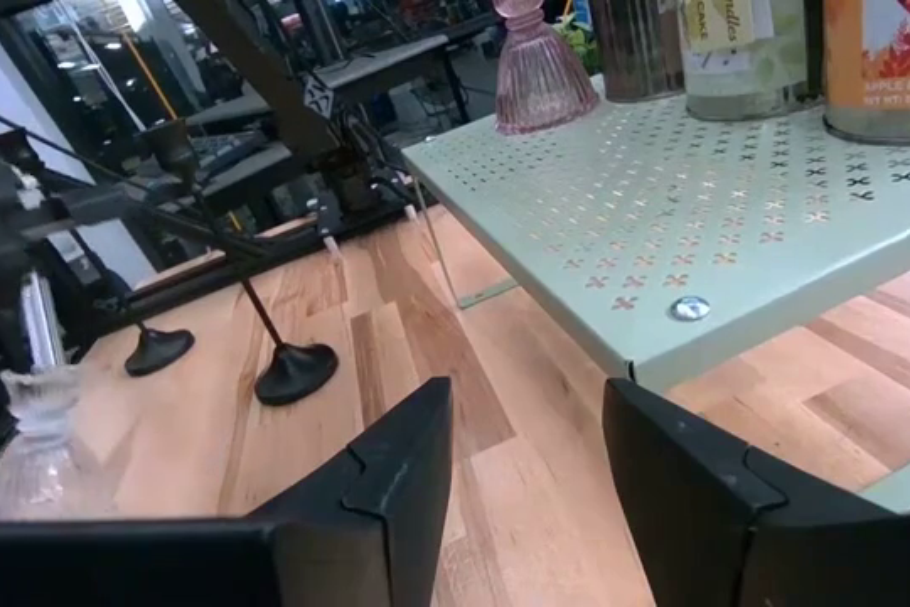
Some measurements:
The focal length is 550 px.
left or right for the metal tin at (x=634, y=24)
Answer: right
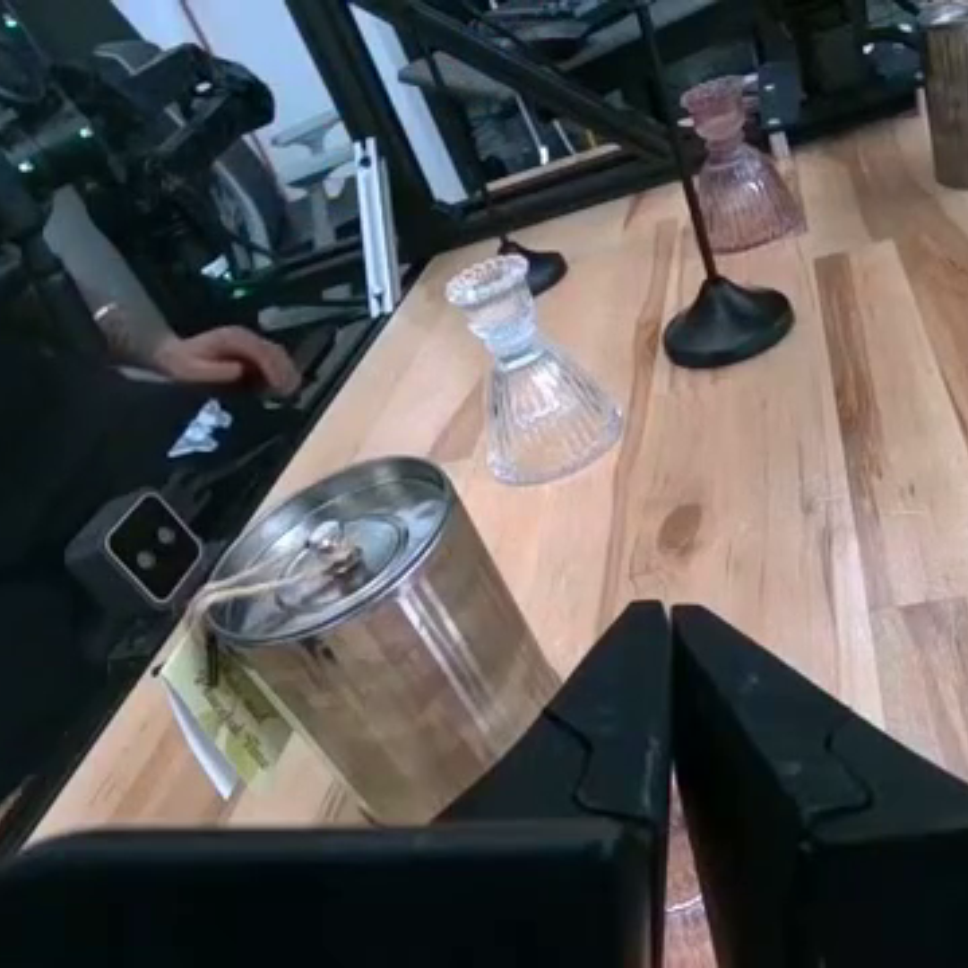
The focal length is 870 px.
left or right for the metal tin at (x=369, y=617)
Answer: left
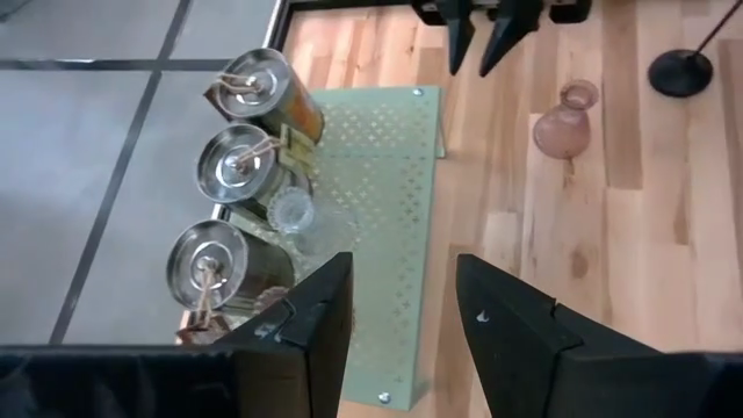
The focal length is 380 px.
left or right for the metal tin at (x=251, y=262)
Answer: left
